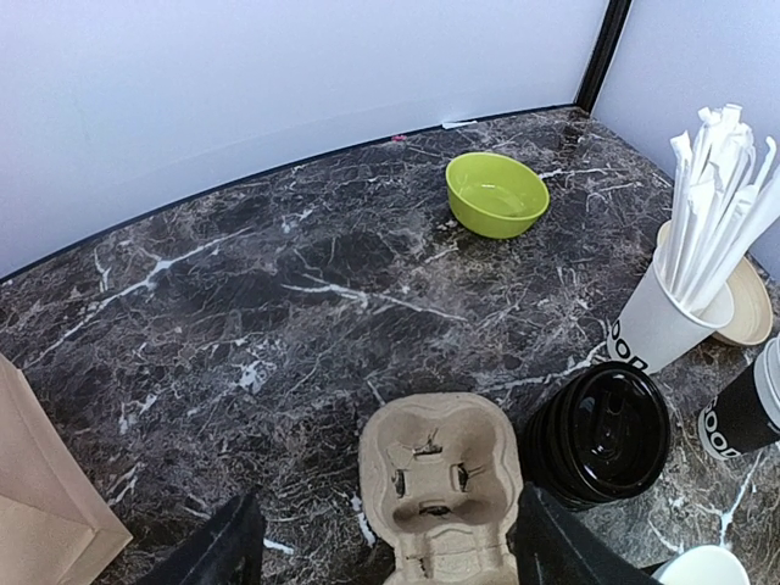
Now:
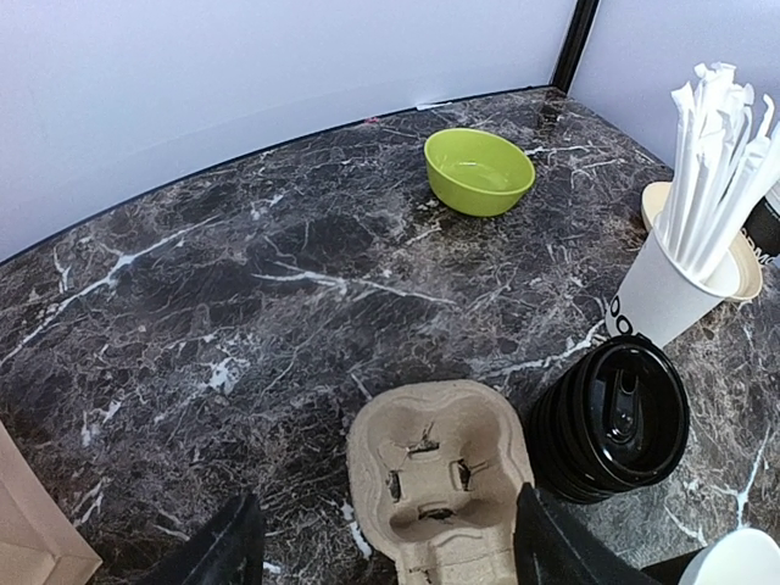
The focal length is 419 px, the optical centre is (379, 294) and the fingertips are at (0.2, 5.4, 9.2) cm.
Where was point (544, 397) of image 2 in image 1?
[538, 413]
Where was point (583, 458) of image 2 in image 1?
[566, 471]
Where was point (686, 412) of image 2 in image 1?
[667, 433]
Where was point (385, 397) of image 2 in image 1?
[396, 404]
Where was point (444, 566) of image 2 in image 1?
[436, 555]
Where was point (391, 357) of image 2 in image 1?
[405, 368]
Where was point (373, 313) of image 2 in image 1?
[390, 326]
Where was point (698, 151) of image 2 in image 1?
[689, 198]
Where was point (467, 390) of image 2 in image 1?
[469, 402]
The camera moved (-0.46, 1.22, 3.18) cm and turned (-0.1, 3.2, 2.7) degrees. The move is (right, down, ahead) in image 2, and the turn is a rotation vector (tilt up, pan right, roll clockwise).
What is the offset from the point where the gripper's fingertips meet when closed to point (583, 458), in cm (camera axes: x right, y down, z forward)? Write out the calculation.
In image 1: (566, 471)
Lens distortion: large, but it has little effect on this depth
Corrected for the turn = (566, 471) rotated by (0.1, -3.2, -2.7) degrees = (546, 458)
Disparity in x = 546 - 583 = -37 px
Pixels from centre = 546 - 379 = 167 px
Depth = (focal length * move right - pixels from centre * move ahead) / disparity = (419 * (-0.46) - 167 * 3.18) / (-37) = (-192.74 - 531.06) / (-37) = -723.8 / (-37) = 19.6 cm
Right of the camera ~ 11.0 cm
Down from the camera ~ 8.9 cm
Offset = (right, down, depth) - fingertips = (11.0, 8.9, 19.6) - (0.2, 5.4, 9.2) = (10.8, 3.5, 10.4) cm
Between the fingers? no
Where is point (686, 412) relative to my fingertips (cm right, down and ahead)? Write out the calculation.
In image 1: (667, 433)
Lens distortion: too large to triangulate
Estimated depth ~ 20.2 cm
Right of the camera ~ 18.8 cm
Down from the camera ~ 7.2 cm
Offset = (right, down, depth) - fingertips = (18.8, 7.2, 20.2) - (0.2, 5.4, 9.2) = (18.6, 1.8, 11.0) cm
Between the fingers? no
